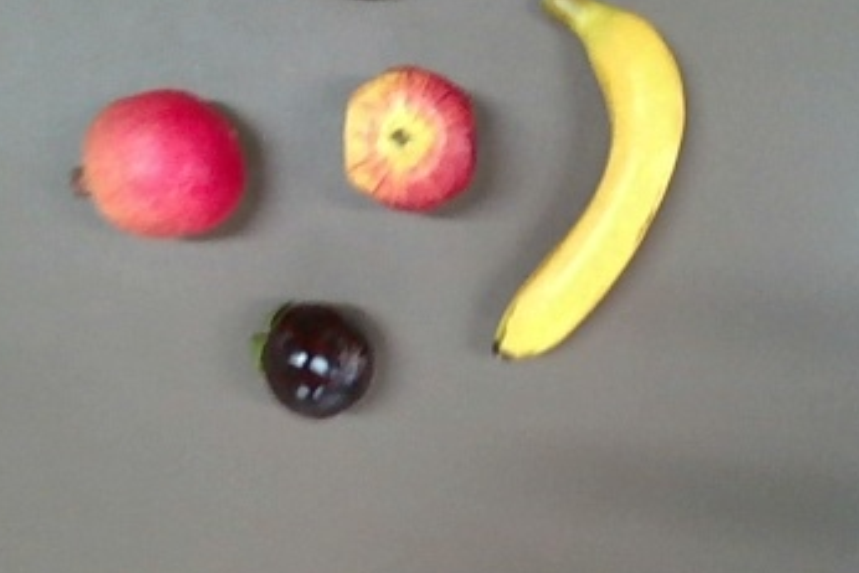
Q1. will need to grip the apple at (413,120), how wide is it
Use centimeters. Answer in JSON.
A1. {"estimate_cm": 6.0}

